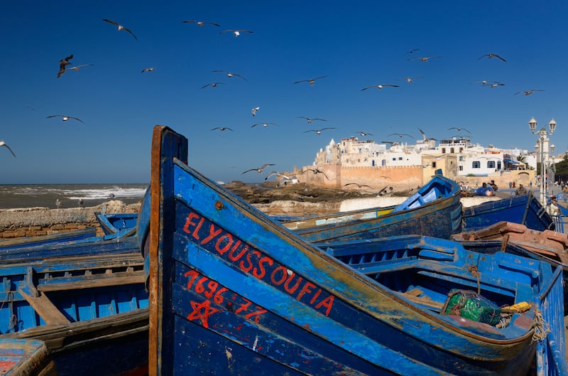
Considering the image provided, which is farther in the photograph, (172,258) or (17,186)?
(17,186)

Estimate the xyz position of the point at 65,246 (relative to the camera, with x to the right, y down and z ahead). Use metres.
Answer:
(-3.76, 1.00, 6.25)

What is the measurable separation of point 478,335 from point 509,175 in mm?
46059

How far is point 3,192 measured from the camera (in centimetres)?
4731

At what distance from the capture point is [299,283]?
2.49 metres

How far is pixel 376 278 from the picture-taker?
16.8 feet

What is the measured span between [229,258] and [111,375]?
175cm

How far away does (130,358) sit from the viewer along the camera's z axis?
10.6 ft

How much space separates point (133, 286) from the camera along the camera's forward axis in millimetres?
4633

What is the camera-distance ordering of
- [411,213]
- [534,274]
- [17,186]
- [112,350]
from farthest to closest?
[17,186] > [411,213] > [534,274] > [112,350]

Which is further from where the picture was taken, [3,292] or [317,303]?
[3,292]

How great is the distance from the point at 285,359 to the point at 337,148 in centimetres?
6656

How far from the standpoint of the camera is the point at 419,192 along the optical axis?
9.42 meters

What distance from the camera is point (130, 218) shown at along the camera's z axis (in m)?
11.4

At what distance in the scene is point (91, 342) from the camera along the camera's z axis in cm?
295

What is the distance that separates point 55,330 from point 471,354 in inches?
125

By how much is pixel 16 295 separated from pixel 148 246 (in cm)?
293

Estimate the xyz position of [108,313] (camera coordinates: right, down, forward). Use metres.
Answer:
(-2.20, 1.56, 4.54)

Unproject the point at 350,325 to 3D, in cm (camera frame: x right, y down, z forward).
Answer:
(47, 98, 258)

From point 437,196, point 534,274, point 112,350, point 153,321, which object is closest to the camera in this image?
point 153,321

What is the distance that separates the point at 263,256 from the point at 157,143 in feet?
3.26

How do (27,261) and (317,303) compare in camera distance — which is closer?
(317,303)

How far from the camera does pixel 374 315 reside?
258cm
